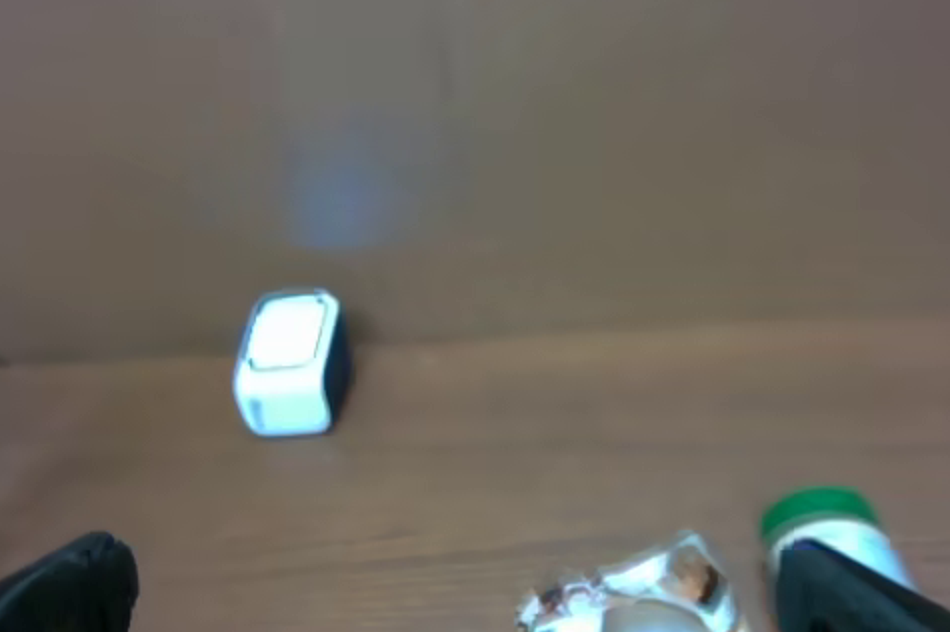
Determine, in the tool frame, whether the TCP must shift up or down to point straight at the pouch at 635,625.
Move down.
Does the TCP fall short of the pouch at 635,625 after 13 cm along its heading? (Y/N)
Y
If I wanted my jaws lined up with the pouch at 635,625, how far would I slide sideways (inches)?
Around 3.4 in to the right.
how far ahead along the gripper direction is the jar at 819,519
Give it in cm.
21.6 cm more.
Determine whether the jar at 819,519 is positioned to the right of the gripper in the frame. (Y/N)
Y
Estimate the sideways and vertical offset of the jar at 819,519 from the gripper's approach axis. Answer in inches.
You'd move 7.7 in to the right and 6.9 in down.
